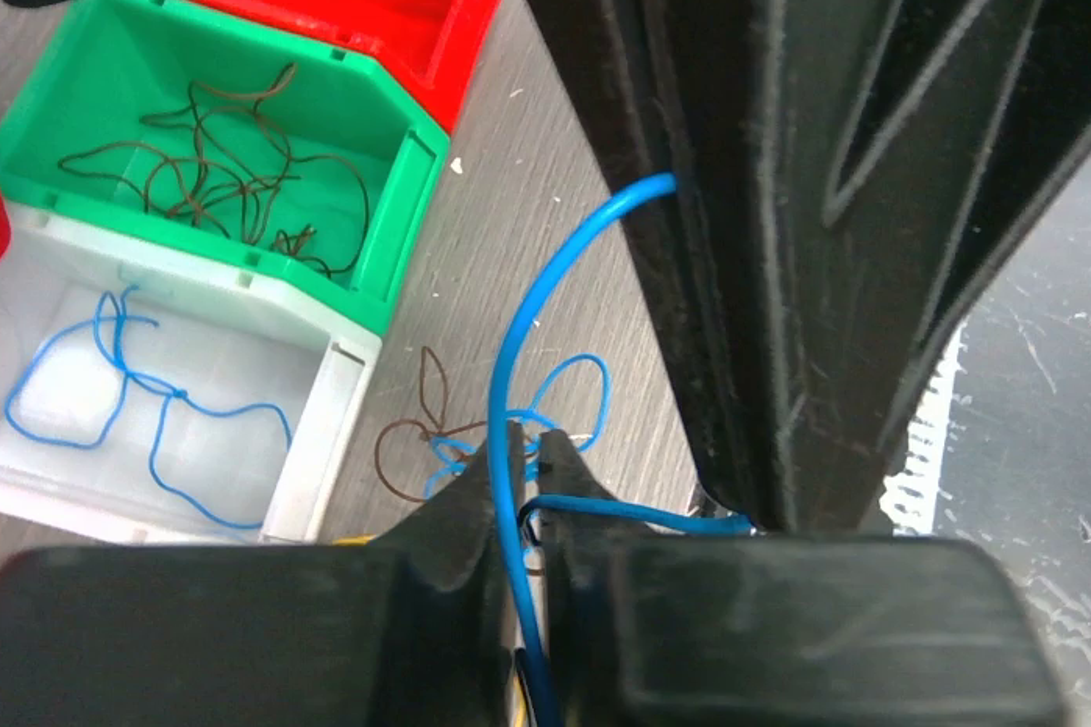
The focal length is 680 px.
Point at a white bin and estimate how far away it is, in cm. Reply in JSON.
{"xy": [250, 343], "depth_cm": 35.7}
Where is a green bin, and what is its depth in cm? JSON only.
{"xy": [141, 44], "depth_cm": 34.1}
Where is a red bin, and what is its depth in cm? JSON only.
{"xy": [412, 21], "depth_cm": 42.4}
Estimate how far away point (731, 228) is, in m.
0.059
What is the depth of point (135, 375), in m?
0.345
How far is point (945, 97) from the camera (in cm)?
6.5
